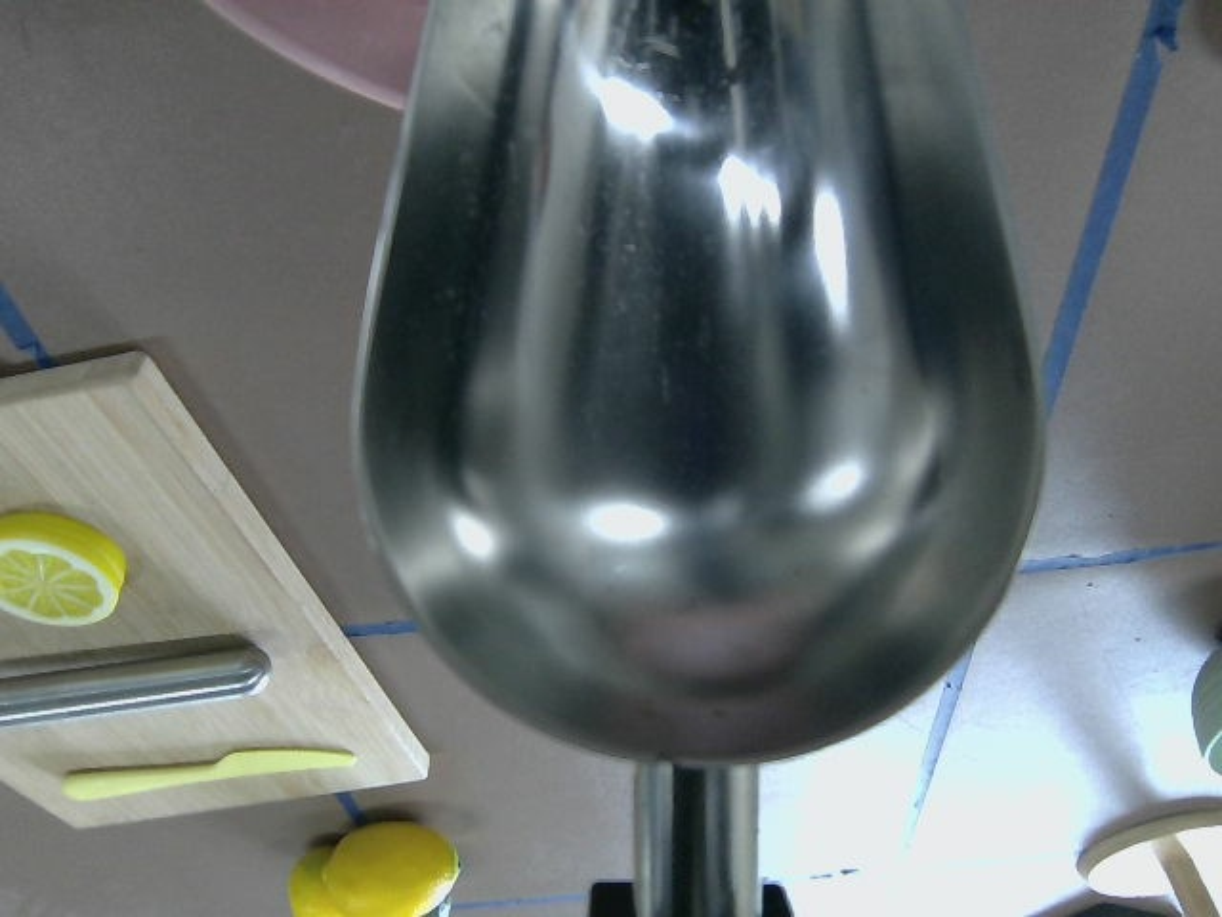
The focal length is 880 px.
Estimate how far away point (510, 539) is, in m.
0.089
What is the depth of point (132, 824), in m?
0.607
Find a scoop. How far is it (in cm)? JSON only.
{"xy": [697, 405], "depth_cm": 8.6}
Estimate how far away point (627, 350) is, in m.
0.087
